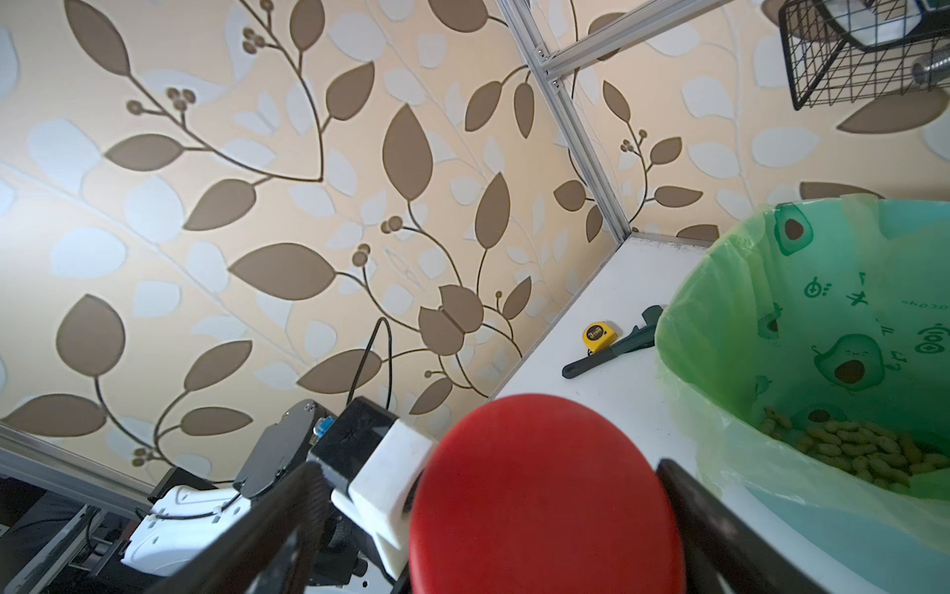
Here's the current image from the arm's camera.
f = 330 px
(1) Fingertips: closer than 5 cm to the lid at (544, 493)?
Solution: yes
